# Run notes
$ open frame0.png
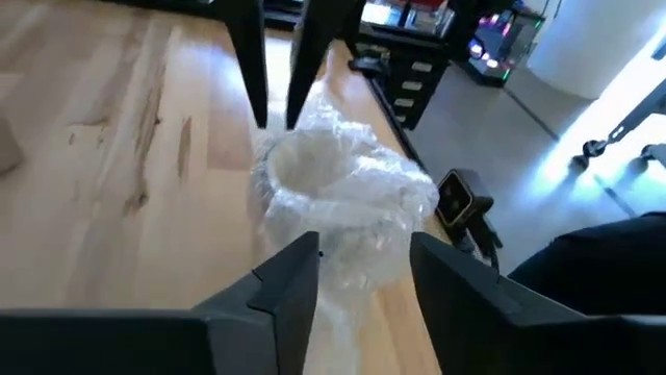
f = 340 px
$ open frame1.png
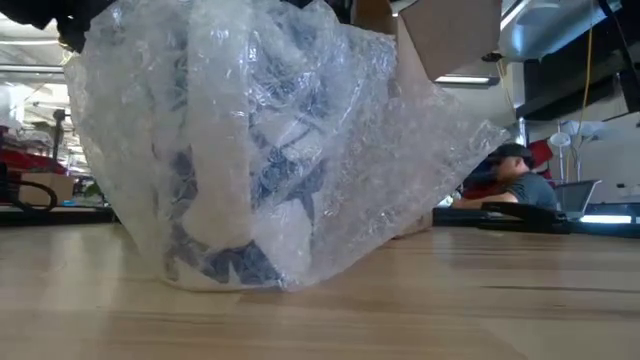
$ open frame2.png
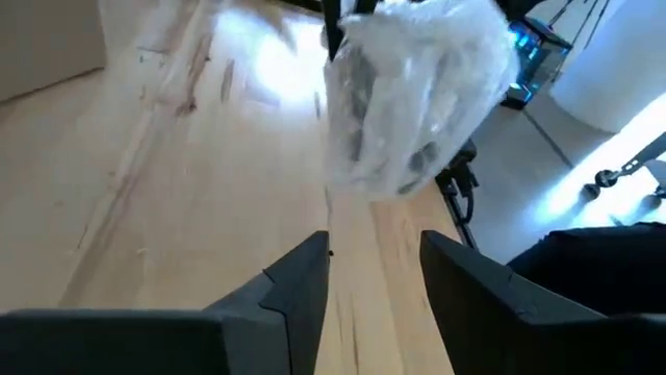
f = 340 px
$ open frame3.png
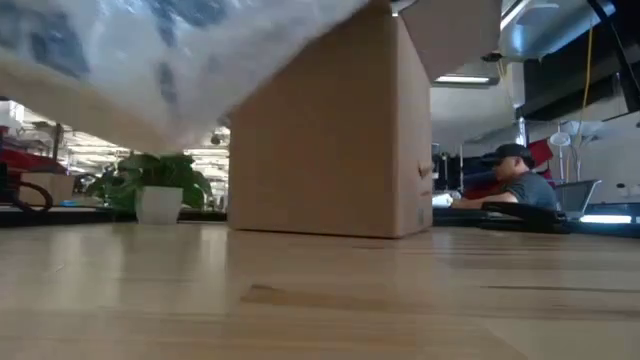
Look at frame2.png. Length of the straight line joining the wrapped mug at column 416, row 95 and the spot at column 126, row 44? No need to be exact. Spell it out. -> Three hundred seventy-eight millimetres
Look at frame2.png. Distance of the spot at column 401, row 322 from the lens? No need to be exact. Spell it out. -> Two hundred sixty-two millimetres
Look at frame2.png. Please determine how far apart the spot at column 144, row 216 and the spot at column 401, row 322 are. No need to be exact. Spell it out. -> Two hundred thirteen millimetres
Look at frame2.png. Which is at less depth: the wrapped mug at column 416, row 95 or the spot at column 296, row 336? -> The spot at column 296, row 336
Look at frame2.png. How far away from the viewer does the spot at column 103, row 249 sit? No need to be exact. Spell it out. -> Two hundred twenty-six millimetres
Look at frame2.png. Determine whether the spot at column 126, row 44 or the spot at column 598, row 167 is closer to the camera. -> The spot at column 126, row 44
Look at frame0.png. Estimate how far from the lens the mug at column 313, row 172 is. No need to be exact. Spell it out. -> Two hundred two millimetres
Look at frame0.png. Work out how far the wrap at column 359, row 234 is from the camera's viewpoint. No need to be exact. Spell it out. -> One hundred seventy-five millimetres
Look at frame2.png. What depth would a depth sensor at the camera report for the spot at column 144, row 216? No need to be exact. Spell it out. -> Two hundred fifty-three millimetres
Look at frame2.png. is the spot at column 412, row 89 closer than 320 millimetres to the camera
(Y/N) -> Y
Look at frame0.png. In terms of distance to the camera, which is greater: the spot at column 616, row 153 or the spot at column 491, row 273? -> The spot at column 616, row 153
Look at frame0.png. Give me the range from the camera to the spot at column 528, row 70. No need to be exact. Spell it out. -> Two thousand nine hundred seventy-eight millimetres
